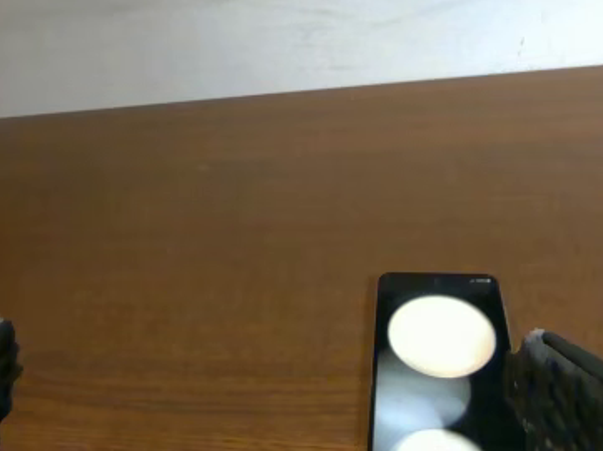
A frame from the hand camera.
Query: The phone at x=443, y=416, left or right of the fingertips, and how much?
Result: 81 mm to the right, roughly.
Query: What is the projected distance from the fingertips to the phone along the approach direction?
Result: Approximately 109 mm.
